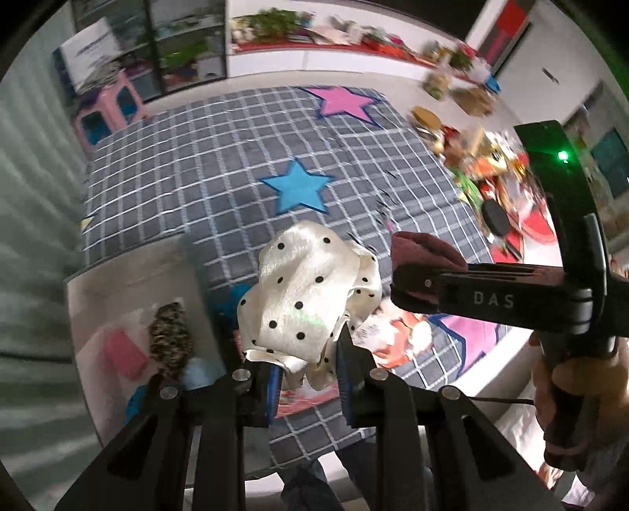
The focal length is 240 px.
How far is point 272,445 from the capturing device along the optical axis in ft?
0.853

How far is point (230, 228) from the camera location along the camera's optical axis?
0.360 m

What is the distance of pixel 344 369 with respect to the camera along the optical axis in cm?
8.4

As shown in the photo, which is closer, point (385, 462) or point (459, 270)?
point (385, 462)

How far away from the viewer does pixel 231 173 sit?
0.393 metres

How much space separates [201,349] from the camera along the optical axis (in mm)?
294

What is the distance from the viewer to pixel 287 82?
130.4 cm

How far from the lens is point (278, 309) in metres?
0.093

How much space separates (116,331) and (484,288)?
408 millimetres

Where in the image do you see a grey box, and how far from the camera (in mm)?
(130,298), 294 mm

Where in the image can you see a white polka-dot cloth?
[304, 293]

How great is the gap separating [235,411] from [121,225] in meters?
0.424

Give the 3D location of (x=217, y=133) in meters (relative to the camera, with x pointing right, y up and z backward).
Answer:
(-0.189, 0.278, -0.420)

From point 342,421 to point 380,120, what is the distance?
642 mm

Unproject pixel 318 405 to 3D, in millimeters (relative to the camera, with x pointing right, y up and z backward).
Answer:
(13, -187, -290)

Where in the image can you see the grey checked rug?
(220, 165)

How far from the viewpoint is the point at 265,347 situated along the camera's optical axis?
3.72 inches

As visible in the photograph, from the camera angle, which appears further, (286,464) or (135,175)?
(135,175)

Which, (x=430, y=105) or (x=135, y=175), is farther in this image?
(x=430, y=105)

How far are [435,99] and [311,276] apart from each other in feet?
8.394
